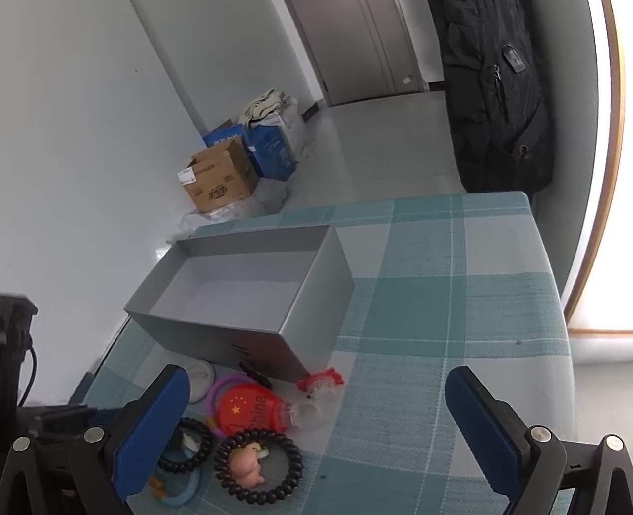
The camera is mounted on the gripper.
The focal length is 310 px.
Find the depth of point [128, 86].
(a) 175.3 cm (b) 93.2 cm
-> b
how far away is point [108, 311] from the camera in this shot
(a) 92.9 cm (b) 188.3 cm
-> a
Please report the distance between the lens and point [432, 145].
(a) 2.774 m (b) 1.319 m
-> b
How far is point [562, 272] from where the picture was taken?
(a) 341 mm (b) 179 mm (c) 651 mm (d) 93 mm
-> a
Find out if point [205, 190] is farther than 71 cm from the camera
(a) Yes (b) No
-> a
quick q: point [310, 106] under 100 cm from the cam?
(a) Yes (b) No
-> b
